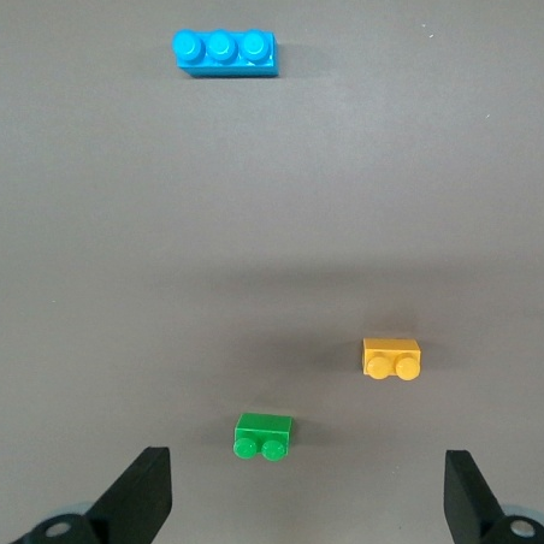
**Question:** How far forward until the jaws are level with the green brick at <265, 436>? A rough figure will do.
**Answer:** The green brick at <265, 436>: 37 cm.

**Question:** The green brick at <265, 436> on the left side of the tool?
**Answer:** yes

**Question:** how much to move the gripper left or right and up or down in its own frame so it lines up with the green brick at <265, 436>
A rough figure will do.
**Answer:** It's 8 cm to the left and 15 cm down.

